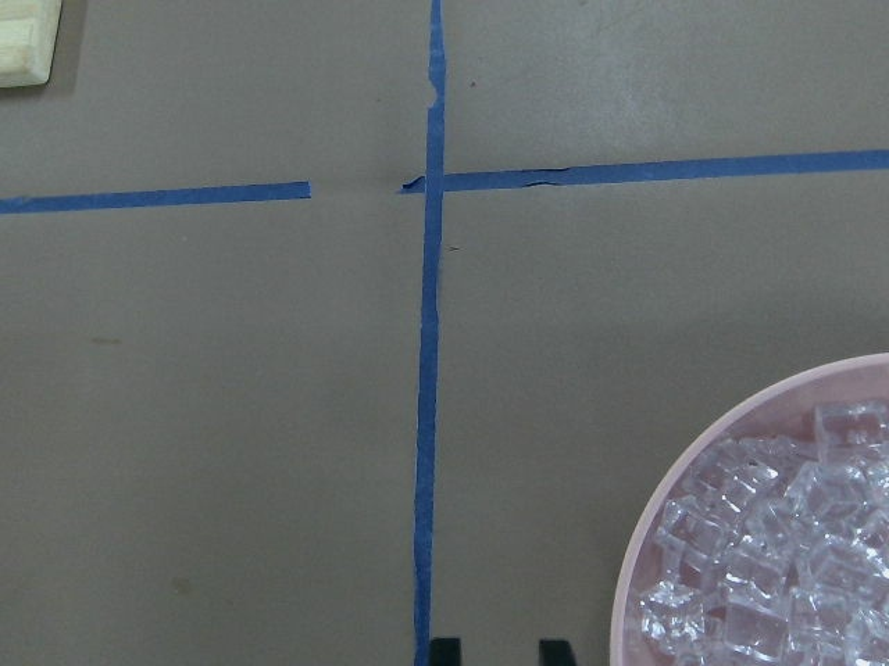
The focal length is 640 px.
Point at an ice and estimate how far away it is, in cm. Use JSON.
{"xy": [671, 604], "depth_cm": 25.4}
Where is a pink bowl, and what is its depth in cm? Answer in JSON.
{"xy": [779, 410], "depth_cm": 23.4}
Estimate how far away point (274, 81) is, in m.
0.385
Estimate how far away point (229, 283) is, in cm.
36.7
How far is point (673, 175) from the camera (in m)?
0.333
